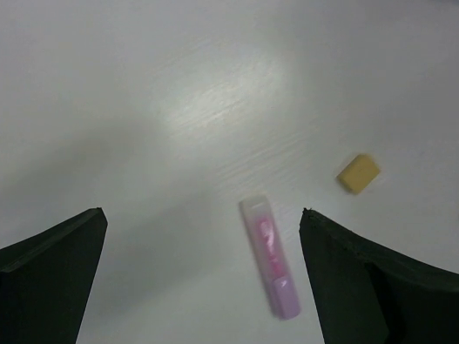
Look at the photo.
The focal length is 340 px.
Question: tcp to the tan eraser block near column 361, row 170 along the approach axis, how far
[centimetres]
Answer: 11.6 centimetres.

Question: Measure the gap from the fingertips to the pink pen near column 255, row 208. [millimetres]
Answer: 158 millimetres.

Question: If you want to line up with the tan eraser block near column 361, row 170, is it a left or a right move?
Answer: Right.

